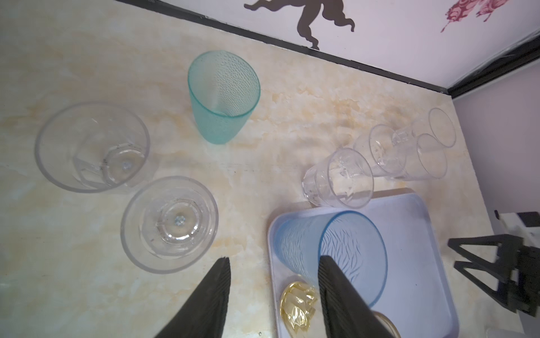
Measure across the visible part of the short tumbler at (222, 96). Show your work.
True size ≈ 8.1 cm
Endpoints: (191, 101), (260, 90)
Apparent size = √((260 - 191)² + (101 - 90)²) = 70 px
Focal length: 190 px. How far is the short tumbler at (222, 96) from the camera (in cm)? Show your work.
Distance = focal length × true size / apparent size = 190 × 8.1 / 70 = 22.0 cm
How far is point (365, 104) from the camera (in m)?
0.46
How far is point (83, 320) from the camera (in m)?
0.20
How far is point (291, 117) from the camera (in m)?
0.37
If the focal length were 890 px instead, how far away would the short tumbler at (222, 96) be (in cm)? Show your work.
Distance = focal length × true size / apparent size = 890 × 8.1 / 70 = 103.0 cm
